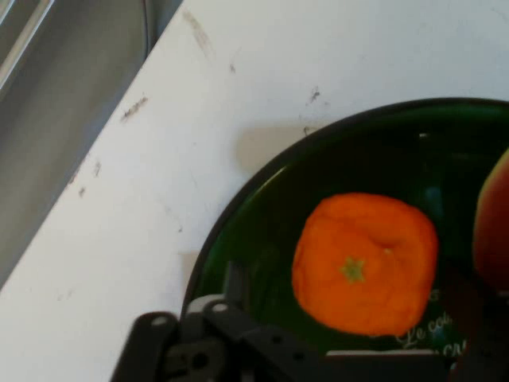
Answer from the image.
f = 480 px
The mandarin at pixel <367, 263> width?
2.1 inches
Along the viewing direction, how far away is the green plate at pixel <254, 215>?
7.9 inches
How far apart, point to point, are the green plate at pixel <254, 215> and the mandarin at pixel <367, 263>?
1.9 inches
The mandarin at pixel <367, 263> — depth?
7.3 inches
